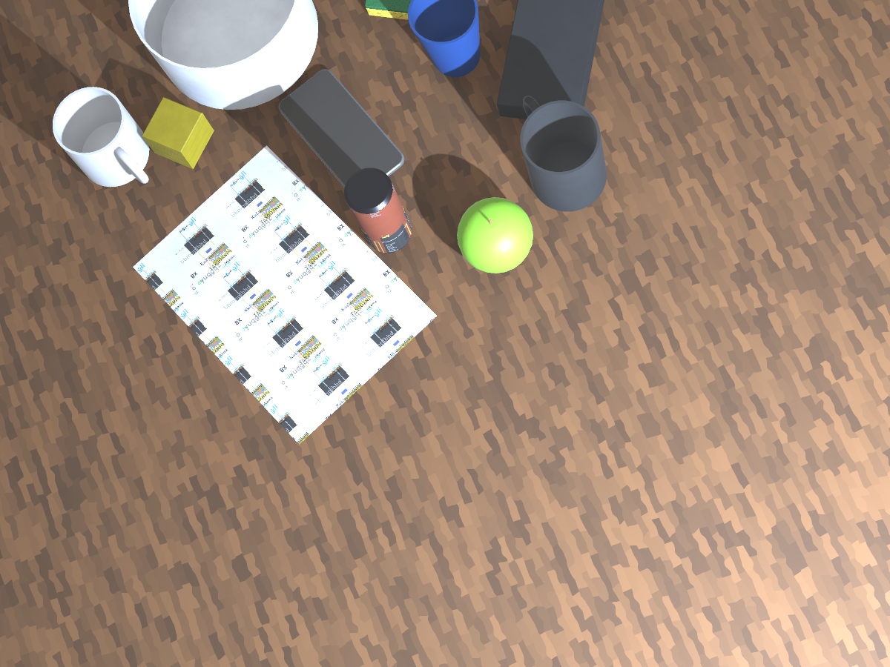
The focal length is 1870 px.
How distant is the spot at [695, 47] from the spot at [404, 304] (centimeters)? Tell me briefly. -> 45 centimetres
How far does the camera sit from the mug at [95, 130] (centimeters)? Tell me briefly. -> Around 222 centimetres.
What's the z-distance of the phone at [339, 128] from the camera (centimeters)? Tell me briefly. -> 217 centimetres or so.
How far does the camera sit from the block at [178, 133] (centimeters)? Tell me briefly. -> It's roughly 215 centimetres from the lens.
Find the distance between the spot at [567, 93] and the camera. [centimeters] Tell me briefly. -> Close to 211 centimetres.
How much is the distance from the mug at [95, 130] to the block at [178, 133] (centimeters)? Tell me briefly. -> I'd say 13 centimetres.
